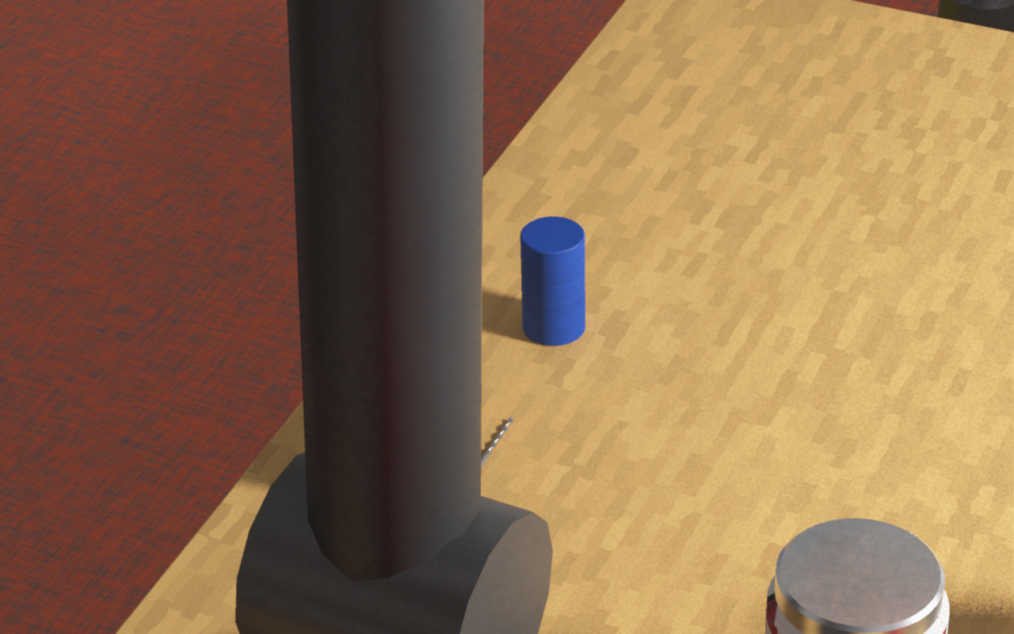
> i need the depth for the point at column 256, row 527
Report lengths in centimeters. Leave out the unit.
117
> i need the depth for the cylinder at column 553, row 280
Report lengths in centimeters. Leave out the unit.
147
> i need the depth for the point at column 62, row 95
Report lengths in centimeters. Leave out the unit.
348
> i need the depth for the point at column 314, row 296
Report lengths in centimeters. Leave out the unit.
108
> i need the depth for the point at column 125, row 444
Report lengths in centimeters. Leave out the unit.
289
